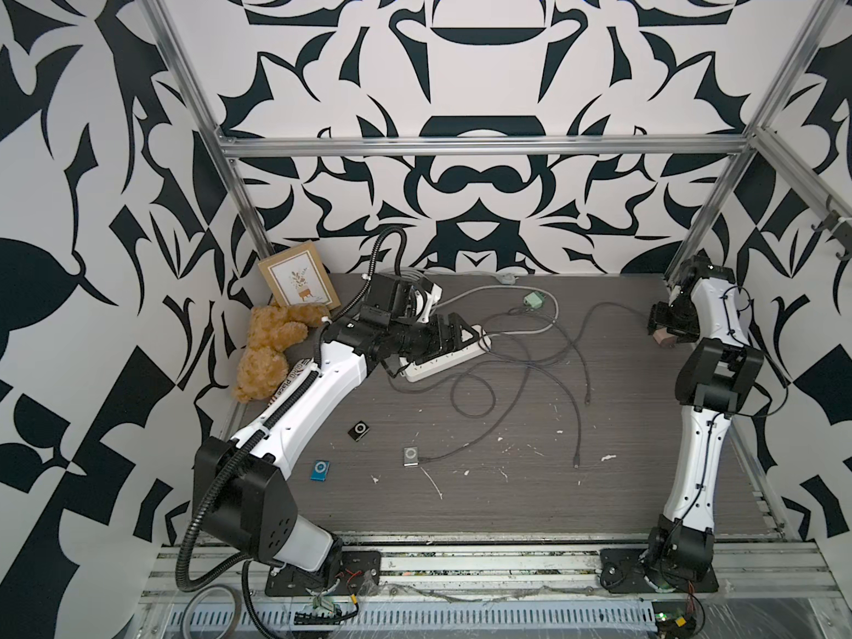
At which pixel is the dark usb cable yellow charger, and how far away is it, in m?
(532, 364), 1.030 m
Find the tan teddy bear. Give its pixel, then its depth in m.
(273, 329), 0.990 m
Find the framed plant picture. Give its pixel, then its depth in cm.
(296, 276), 107.0 cm
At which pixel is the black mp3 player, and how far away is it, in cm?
(359, 429), 92.1 cm
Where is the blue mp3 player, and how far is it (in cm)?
(320, 469), 86.5 cm
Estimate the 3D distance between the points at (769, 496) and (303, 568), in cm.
94.3
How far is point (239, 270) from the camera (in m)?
1.068
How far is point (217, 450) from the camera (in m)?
0.430
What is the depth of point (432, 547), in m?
0.793
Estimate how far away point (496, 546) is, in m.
0.804
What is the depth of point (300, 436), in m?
0.471
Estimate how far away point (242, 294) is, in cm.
108.2
